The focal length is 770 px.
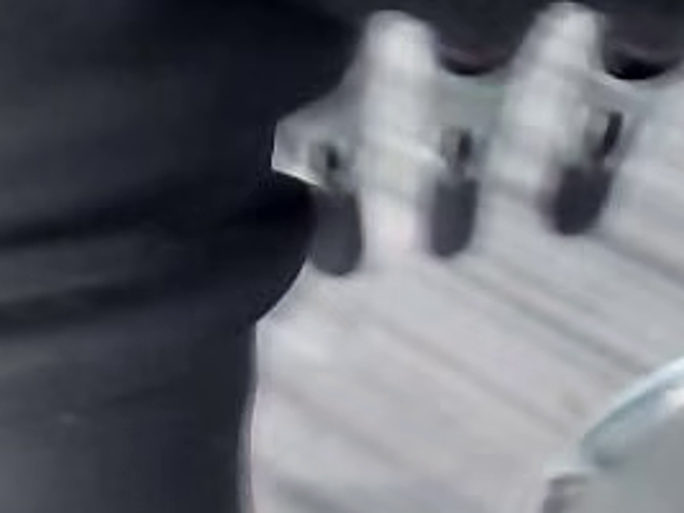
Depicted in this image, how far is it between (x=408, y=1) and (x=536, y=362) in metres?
0.541

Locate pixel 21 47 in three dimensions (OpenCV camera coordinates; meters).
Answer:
(-0.017, -0.011, 0.046)

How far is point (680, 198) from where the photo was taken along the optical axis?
0.568 m

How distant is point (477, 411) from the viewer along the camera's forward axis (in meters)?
0.602

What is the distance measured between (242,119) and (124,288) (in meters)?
0.014

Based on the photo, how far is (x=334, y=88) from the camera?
66 mm

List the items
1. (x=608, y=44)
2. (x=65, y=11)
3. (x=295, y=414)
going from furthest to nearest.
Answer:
(x=295, y=414) → (x=608, y=44) → (x=65, y=11)

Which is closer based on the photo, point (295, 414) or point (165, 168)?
point (165, 168)

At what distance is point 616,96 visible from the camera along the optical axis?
0.138 metres

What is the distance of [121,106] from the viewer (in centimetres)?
4.9

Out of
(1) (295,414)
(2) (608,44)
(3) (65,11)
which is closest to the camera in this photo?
(3) (65,11)

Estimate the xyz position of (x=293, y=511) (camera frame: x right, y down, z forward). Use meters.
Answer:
(-0.043, 0.221, 0.654)

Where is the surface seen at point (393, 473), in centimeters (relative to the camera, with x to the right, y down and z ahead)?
(4.2, 17.9, 62.2)

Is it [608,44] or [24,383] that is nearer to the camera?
[24,383]

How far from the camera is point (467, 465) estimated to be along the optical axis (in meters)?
0.598

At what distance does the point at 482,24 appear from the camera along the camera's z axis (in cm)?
8.7

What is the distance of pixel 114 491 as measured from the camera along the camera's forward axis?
6.0cm

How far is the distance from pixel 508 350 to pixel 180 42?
1.886 feet

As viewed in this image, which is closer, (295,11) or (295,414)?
(295,11)

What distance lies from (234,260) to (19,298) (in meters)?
0.015

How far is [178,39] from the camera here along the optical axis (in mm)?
50

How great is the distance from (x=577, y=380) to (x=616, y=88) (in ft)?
1.565
